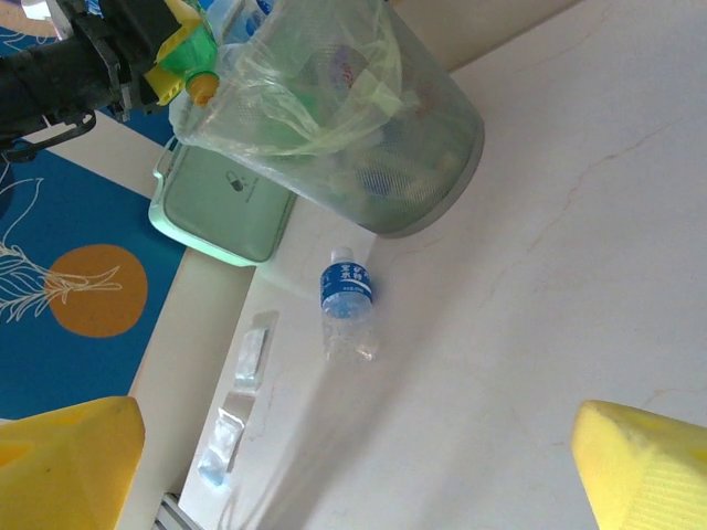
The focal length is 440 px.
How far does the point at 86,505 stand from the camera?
3.04 inches

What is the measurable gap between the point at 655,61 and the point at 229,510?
733 millimetres

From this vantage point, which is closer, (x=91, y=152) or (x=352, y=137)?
(x=352, y=137)

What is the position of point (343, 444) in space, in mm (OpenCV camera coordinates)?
(-9, 205, 494)

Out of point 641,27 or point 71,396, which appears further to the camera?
point 71,396

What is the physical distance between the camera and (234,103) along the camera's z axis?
36.4 cm

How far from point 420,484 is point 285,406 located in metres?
0.261

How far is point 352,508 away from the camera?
17.57 inches

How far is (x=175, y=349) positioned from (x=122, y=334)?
9.7 centimetres

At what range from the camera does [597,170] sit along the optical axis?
1.294 feet

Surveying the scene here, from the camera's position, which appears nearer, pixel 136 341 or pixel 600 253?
pixel 600 253

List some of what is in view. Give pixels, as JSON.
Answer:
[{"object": "clear bottle", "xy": [348, 309]}]

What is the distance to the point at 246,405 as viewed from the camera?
683 millimetres

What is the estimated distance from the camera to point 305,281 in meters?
0.705

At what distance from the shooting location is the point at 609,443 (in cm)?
8.2

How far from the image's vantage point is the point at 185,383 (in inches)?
32.10

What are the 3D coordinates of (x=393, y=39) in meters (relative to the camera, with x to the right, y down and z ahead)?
(0.041, -0.216, 0.412)

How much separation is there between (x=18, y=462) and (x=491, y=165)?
0.503 metres
